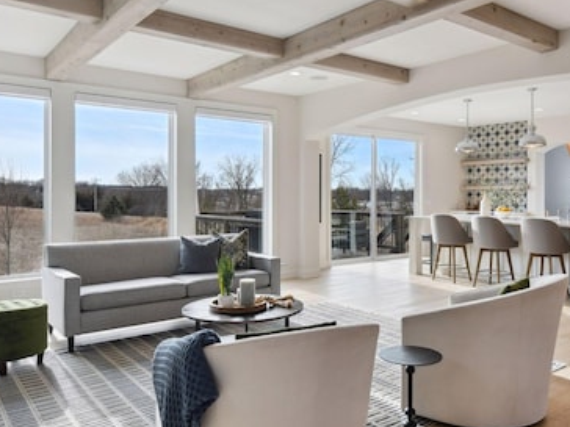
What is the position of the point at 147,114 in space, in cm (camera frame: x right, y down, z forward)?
(-166, -122, 656)

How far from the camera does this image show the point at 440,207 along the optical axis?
10.3 meters

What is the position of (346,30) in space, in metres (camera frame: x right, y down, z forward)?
(0.51, -1.48, 4.15)

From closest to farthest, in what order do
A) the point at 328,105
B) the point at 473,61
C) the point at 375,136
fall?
the point at 473,61 < the point at 328,105 < the point at 375,136

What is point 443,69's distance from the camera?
5.42 metres

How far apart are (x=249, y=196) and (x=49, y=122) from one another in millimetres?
2713

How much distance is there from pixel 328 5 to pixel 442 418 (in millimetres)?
3012

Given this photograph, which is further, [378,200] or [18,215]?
[378,200]

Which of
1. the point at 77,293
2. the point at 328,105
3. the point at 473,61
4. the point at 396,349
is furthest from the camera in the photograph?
the point at 328,105

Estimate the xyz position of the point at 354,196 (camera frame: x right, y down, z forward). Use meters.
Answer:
(1.25, -0.31, 9.18)

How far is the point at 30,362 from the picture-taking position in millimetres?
4105

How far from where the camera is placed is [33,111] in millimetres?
5876

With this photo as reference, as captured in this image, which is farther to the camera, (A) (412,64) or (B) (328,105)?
(B) (328,105)

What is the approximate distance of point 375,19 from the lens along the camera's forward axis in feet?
12.7

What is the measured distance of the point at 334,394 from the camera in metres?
1.89

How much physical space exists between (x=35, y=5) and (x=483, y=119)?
26.3ft

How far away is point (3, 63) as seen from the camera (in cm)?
558

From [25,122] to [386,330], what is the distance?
4344 millimetres

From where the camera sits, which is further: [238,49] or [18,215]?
[18,215]

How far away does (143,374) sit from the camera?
376 cm

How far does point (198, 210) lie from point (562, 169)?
6.97 metres

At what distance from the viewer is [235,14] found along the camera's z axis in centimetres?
427

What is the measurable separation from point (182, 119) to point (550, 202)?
7248mm
